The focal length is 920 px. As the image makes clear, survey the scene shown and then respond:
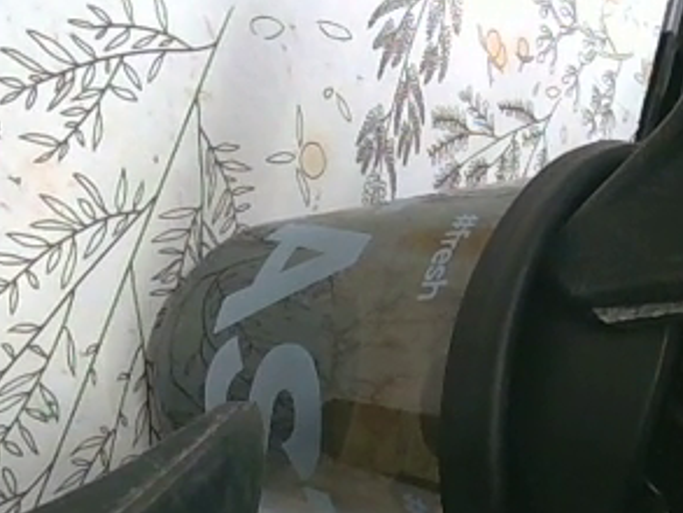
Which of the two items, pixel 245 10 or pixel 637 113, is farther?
pixel 637 113

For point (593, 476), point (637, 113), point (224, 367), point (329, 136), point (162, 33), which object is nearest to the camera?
point (593, 476)

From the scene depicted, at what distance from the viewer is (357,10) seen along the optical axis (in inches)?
9.78

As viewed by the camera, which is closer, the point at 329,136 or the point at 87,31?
the point at 87,31

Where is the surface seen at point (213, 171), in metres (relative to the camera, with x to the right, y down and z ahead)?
(-0.028, -0.019, 0.210)

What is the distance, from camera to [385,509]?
140mm

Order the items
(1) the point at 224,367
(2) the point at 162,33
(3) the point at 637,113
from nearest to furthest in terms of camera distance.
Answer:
(1) the point at 224,367, (2) the point at 162,33, (3) the point at 637,113

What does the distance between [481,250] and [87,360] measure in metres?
0.087

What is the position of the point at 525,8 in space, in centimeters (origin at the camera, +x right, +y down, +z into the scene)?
(6.5, -8.7, 31.9)

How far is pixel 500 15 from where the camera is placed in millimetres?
306

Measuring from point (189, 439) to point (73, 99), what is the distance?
0.084 metres

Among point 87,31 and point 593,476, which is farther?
point 87,31

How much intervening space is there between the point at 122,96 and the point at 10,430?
6.8 centimetres

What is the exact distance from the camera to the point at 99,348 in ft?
0.613

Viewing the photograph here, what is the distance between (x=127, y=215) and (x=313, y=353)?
2.30 inches

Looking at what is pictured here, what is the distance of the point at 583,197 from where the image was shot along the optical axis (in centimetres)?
13.5

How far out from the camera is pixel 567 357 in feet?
0.406

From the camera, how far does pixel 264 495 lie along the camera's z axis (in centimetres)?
16.8

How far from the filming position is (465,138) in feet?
0.949

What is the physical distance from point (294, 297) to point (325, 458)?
1.19 inches

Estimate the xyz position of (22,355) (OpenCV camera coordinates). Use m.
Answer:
(-0.058, 0.018, 0.175)

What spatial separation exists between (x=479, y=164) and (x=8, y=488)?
0.177 m

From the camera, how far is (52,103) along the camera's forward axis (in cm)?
18.0
